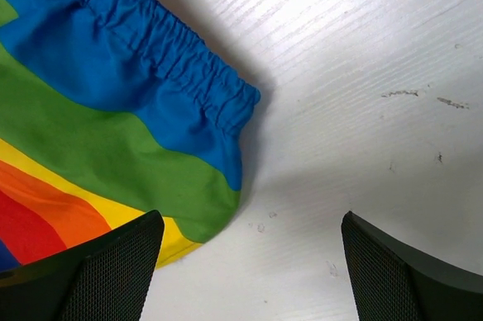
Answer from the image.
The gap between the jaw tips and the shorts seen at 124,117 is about 9cm.
